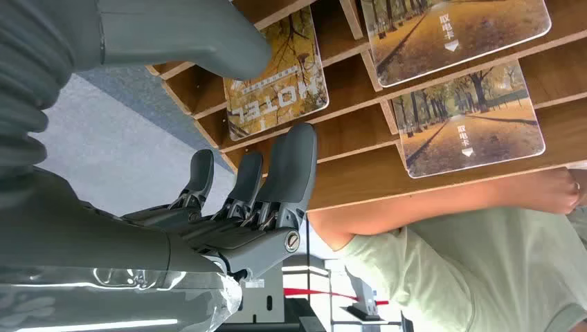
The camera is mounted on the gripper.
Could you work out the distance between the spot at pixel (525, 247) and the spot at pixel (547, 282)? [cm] roughly 6.3 centimeters
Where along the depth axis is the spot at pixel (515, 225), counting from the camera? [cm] roughly 54.3 centimeters
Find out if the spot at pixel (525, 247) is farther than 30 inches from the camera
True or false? false
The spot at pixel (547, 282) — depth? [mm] roughly 516 millimeters
